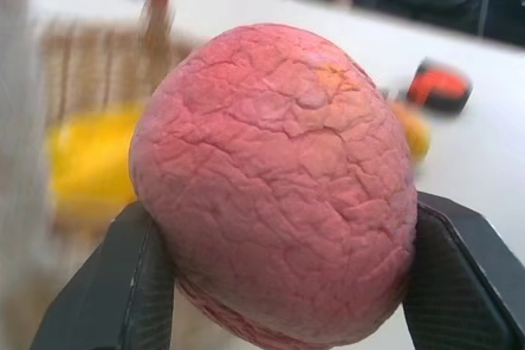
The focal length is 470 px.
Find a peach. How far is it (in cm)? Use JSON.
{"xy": [278, 183], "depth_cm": 7.3}
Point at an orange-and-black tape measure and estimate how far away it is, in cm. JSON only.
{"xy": [438, 85], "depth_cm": 50.7}
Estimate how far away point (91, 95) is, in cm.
35.0
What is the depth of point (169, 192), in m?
0.079
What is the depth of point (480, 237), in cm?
7.3
